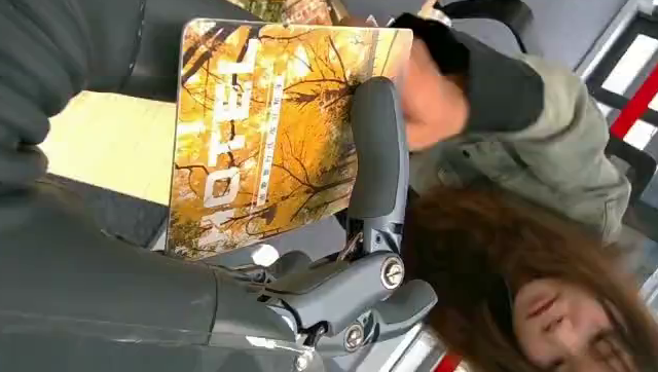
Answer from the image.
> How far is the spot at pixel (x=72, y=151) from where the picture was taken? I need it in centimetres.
38.4 centimetres.
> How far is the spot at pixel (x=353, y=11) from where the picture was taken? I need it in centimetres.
48.1 centimetres.
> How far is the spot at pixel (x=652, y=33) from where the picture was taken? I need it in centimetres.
289.8 centimetres.
